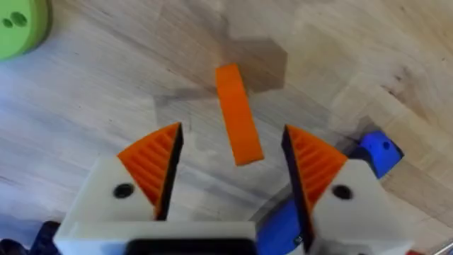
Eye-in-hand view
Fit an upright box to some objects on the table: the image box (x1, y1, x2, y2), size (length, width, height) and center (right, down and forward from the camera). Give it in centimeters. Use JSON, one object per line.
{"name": "orange rectangular block", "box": [216, 64, 264, 166], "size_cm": [4.1, 2.0, 8.8], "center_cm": [0.7, -1.7, 19.9]}

